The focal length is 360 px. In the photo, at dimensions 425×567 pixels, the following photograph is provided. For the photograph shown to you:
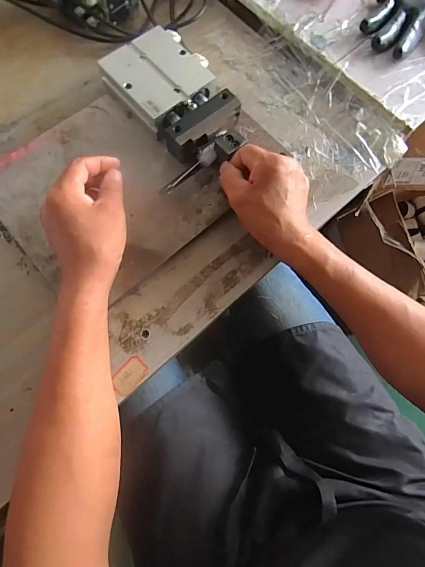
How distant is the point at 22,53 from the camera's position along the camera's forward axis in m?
0.48

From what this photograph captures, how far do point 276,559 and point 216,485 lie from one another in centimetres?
9.4

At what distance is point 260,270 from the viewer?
408 mm

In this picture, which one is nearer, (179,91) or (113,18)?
(179,91)

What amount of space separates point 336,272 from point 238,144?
17.6cm

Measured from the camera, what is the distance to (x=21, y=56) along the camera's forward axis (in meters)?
0.48

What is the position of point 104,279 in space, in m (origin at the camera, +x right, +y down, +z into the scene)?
(-0.100, -0.005, 0.336)

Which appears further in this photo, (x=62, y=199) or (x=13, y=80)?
(x=13, y=80)

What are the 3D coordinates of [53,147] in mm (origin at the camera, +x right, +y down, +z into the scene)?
(-194, -166, 428)

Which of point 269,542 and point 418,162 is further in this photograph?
point 418,162

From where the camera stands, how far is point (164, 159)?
1.406 feet

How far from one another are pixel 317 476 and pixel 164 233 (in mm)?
343

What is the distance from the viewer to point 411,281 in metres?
0.82

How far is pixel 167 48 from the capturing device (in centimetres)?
42.7

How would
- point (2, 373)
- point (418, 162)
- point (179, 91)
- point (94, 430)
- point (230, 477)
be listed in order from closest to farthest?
point (94, 430) < point (2, 373) < point (179, 91) < point (230, 477) < point (418, 162)

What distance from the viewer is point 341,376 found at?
0.49 m

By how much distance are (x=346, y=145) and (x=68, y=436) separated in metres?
0.45

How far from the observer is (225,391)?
0.54m

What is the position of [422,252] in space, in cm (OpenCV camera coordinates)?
(58.9, -8.8, 100.5)

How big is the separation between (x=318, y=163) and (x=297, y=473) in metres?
0.39

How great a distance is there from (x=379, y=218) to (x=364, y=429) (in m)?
0.58

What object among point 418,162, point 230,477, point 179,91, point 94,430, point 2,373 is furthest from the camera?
point 418,162

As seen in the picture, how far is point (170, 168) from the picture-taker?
425 mm
